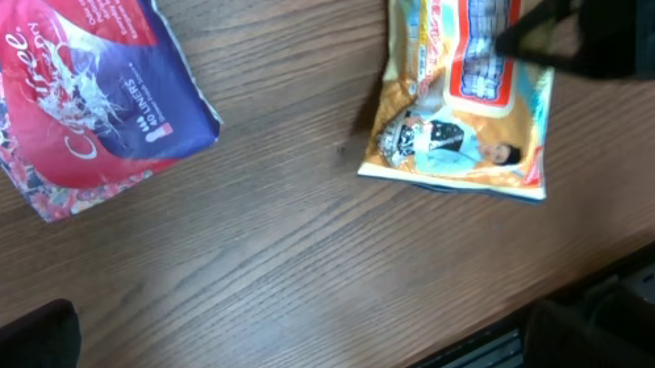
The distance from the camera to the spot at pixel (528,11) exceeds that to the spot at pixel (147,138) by 0.066 m.
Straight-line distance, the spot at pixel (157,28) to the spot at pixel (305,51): 0.117 m.
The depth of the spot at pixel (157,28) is 0.237 m.
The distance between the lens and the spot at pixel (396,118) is 0.322 m.
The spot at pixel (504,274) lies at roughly 0.452 m from the camera.
